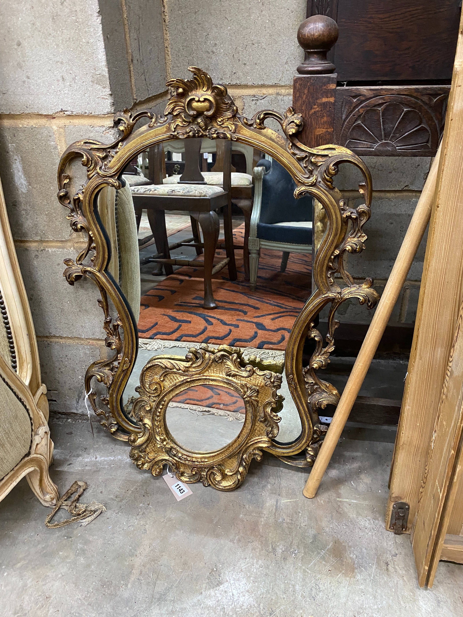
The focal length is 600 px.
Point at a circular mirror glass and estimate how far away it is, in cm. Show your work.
Pixel: (205, 417)
Edge pixels: (166, 425), (244, 409)
Apparent size = √((244 - 166)² + (425 - 409)²) = 80 px
Actual size ≈ 16.6 cm
Distance from the camera = focal length · actual size / apparent size = 600 · 16.6 / 80 = 124.5 cm
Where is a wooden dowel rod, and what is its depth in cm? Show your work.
Pixel: (374, 328)
Edge pixels: (308, 496), (439, 148)
Apparent size = √((439 - 308)² + (496 - 148)²) = 372 px
Actual size ≈ 68.2 cm
Distance from the camera = focal length · actual size / apparent size = 600 · 68.2 / 372 = 110.0 cm
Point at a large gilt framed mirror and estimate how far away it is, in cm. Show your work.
Pixel: (206, 366)
Edge pixels: (191, 66), (228, 489)
Apparent size = √((228 - 191)² + (489 - 66)²) = 425 px
Actual size ≈ 85.1 cm
Distance from the camera = focal length · actual size / apparent size = 600 · 85.1 / 425 = 120.1 cm
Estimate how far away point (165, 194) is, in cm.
117.3
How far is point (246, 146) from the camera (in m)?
1.095
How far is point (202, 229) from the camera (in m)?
1.180
